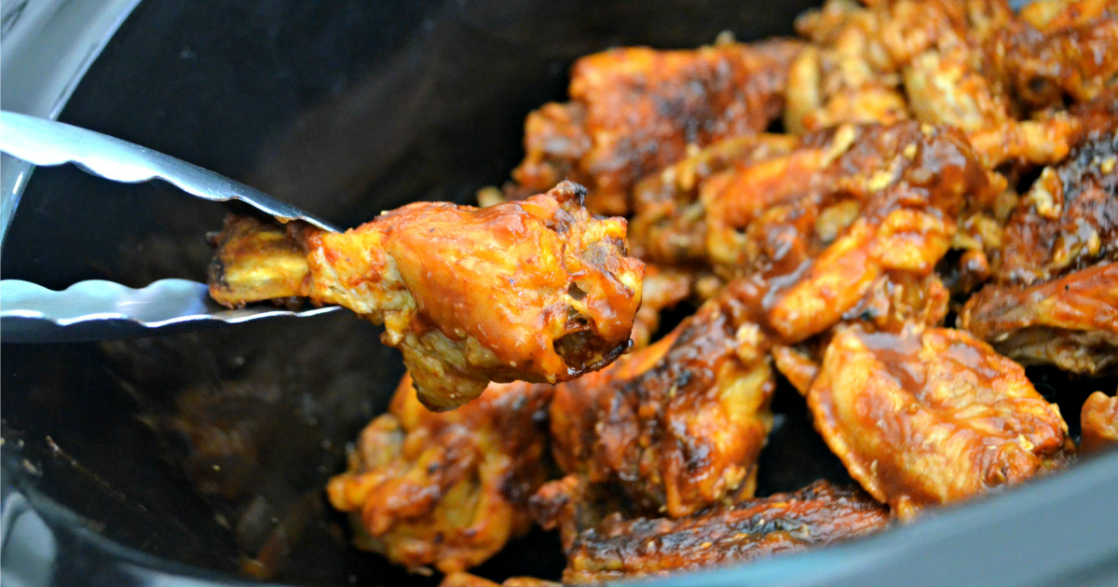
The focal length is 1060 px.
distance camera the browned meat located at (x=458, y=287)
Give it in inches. It's about 8.0in away.
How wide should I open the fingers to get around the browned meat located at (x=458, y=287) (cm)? 4.0cm, roughly.
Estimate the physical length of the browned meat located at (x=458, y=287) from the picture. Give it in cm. Maybe 8.5cm.
